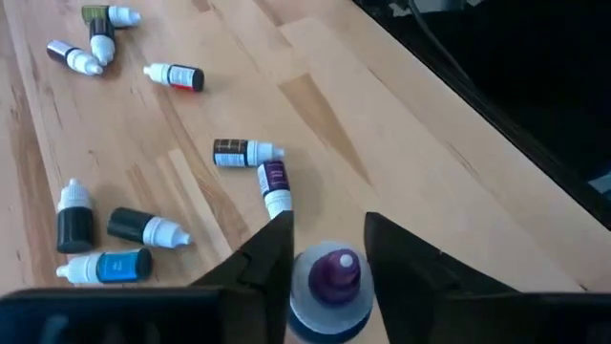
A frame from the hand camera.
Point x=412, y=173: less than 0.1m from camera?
no

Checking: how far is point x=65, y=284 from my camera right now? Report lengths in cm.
around 18.2cm

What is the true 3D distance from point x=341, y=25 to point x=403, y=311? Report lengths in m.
around 0.306m

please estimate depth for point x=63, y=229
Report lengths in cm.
around 18.4cm

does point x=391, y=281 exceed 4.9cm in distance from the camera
yes

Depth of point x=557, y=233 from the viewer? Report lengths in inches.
around 8.4in

